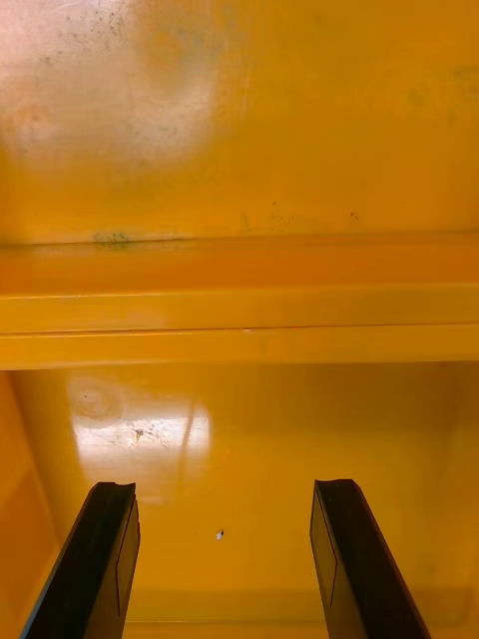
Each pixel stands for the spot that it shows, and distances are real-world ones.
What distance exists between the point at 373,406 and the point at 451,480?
7.9 centimetres

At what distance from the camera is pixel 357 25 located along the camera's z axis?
0.524 ft

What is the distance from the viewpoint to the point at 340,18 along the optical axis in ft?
0.52

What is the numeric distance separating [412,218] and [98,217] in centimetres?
15.3

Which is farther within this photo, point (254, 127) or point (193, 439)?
point (193, 439)

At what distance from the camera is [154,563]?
0.28 m

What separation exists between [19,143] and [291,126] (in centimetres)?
12.6

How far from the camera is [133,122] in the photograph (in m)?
0.18

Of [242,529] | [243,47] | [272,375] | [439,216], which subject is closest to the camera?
[243,47]

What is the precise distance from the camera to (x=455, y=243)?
7.04 inches

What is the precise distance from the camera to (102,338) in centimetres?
14.5

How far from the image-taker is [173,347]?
14.5 centimetres

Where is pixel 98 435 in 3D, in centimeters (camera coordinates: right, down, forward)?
(-8.2, 7.8, 24.2)

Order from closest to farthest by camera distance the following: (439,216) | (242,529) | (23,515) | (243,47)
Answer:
(243,47) < (439,216) < (23,515) < (242,529)

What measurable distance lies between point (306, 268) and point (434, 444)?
0.16 metres

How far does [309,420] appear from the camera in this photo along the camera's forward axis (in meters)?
0.23

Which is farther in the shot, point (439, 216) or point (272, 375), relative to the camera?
point (272, 375)

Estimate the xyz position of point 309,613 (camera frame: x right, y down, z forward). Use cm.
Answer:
(6.2, 23.5, 30.0)

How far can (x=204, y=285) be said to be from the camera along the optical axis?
141mm

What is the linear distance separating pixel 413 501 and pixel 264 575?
0.12m

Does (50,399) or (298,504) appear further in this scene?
(298,504)

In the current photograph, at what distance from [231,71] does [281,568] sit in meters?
0.31

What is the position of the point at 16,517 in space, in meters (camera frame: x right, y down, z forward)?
(-0.131, 0.128, 0.239)
